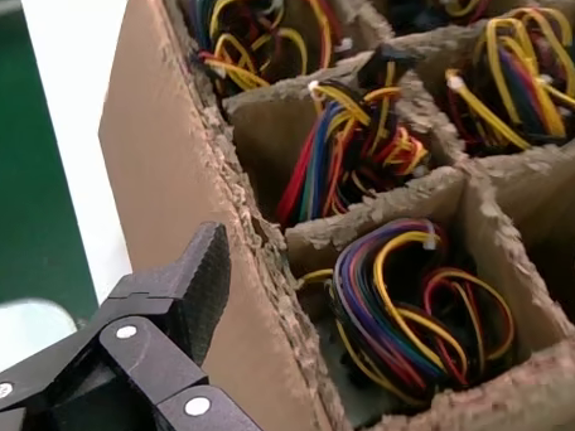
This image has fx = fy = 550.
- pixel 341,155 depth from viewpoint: 0.255 meters
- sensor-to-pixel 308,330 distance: 0.213 meters
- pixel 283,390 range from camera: 0.196 meters
